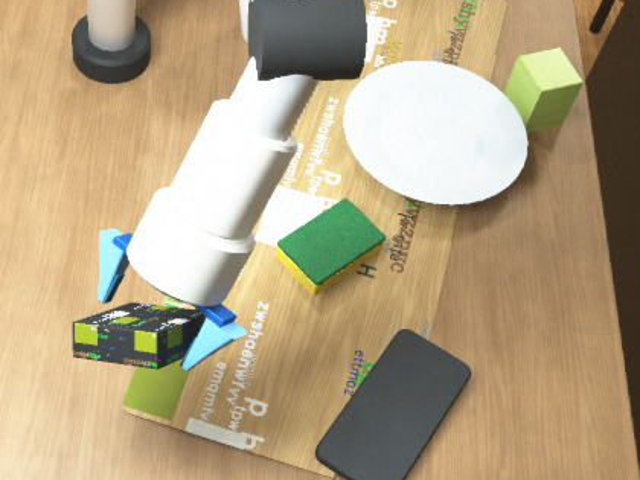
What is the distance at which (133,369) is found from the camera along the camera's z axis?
0.99 metres

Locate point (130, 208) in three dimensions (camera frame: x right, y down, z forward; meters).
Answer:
(-0.185, -0.031, 1.090)

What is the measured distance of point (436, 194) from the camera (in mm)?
1133

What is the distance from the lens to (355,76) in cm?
75.7

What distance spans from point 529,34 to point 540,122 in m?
0.15

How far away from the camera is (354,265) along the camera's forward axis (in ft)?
3.53

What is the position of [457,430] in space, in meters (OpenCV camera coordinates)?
(0.122, 0.169, 1.006)

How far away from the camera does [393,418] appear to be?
3.254 feet

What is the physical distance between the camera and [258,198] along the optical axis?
777mm

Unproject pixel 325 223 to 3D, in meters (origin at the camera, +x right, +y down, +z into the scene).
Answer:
(0.005, -0.016, 1.081)

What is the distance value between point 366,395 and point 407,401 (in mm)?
37

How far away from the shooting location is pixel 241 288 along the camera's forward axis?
3.459 ft

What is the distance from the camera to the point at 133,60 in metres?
1.16

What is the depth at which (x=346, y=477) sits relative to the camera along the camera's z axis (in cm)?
95.5
